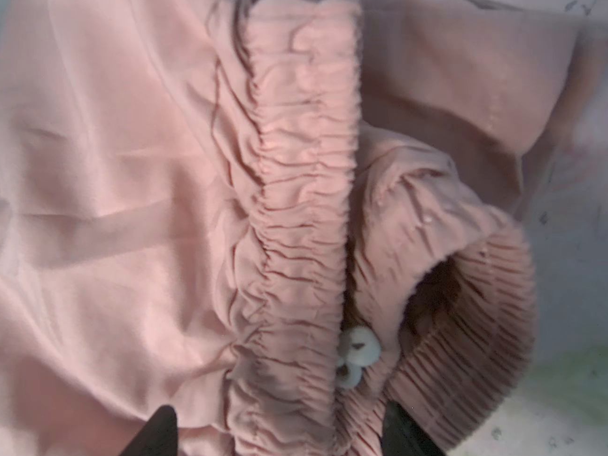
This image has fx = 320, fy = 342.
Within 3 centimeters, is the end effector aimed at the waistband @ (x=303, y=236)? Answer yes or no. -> no
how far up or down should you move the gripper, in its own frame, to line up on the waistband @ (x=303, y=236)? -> 4.6 centimeters up
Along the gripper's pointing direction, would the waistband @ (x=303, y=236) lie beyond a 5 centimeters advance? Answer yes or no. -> no
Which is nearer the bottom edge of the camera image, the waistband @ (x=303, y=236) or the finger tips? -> the finger tips
